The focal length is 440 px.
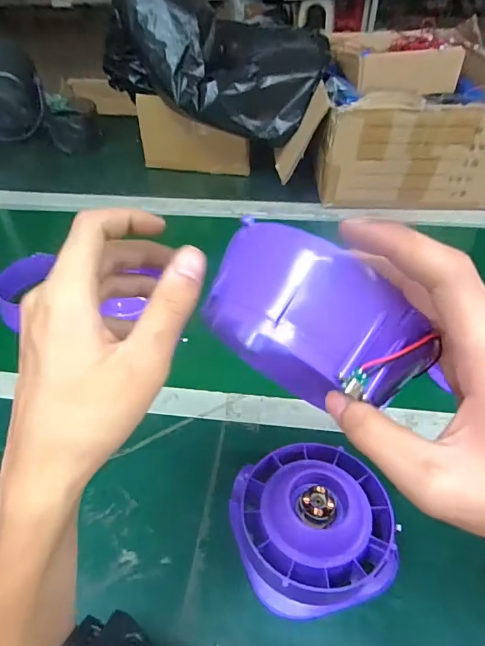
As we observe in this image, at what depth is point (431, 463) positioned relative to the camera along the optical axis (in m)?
0.173

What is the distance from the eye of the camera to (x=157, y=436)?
1.575ft

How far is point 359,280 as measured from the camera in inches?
8.28

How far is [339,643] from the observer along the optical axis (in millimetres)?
347

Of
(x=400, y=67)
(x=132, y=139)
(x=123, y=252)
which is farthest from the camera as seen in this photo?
(x=132, y=139)

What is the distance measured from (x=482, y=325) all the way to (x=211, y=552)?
33.0 centimetres

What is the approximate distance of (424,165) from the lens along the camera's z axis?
2.477 feet

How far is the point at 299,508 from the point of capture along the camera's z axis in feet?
1.209

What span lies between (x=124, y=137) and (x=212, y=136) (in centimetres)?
23.3

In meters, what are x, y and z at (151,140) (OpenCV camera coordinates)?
(-0.182, -0.357, 0.888)

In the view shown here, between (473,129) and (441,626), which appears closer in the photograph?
(441,626)

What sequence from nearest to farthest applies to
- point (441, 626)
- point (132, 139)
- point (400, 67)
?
1. point (441, 626)
2. point (400, 67)
3. point (132, 139)

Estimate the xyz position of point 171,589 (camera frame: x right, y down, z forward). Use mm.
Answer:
(-63, 236, 370)

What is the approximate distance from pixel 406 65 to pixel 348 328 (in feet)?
2.553

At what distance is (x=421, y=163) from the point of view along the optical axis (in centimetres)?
75.4

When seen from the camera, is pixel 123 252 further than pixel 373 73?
No

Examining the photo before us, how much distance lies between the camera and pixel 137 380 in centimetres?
19.3

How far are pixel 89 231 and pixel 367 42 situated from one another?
3.096 ft

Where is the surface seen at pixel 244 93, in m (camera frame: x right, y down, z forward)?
(0.001, -0.357, 0.720)

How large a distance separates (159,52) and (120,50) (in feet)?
0.484

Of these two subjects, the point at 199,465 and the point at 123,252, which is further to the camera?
the point at 199,465

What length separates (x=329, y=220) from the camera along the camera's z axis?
809 millimetres
